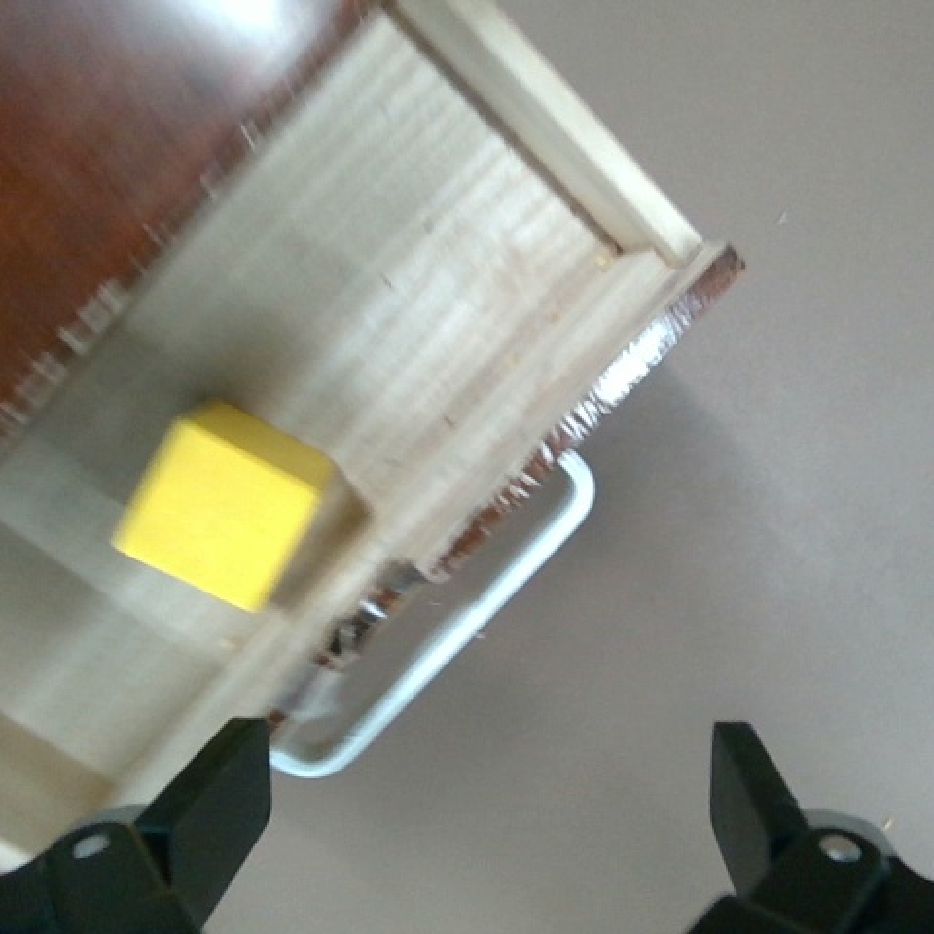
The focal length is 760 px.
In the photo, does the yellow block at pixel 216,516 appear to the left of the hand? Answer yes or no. Yes.
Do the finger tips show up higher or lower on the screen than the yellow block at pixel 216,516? In the camera image, the finger tips appear lower than the yellow block at pixel 216,516.
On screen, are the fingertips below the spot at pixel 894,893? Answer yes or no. No.
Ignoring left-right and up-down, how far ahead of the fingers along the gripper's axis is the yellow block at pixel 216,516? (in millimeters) Looks like 85mm.
